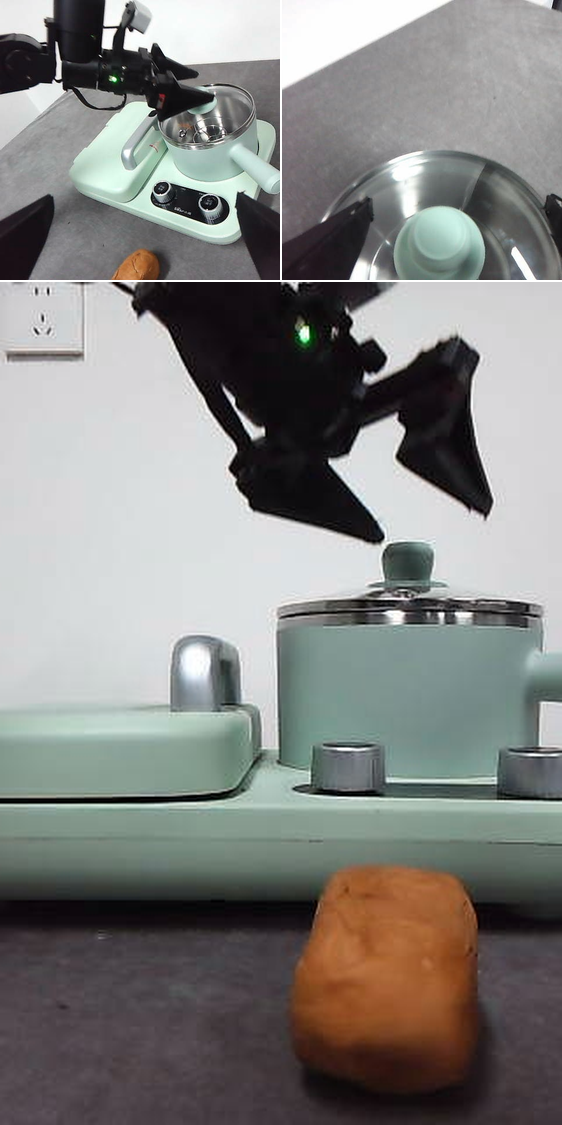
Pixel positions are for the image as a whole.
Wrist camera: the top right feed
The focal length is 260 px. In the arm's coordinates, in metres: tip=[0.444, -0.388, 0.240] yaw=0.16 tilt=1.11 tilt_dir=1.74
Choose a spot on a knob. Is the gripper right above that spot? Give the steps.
Knob: at (439, 245)
Spot straight below the gripper: (462, 223)
Gap right in the picture ≈ -0.011 m
Gap up in the picture ≈ -0.011 m
Picture right, in the arm's axes = (cos(yaw), sin(yaw)) = (cos(0.16), sin(0.16)) = (0.987, 0.159)
Picture up, in the arm's axes = (-sin(yaw), cos(yaw)) = (-0.159, 0.987)
Move = gap right × picture right + gap up × picture up = -0.011 × (0.987, 0.159) + (-0.011) × (-0.159, 0.987) = (-0.009, -0.013) m
Target = tip + move = (0.444, -0.388) + (-0.009, -0.013) = (0.435, -0.401) m
Distance to move = √((-0.009)² + (-0.013)²) = 0.016 m
Lined up (within 0.02 m)? 0.016 < 0.02, so yes
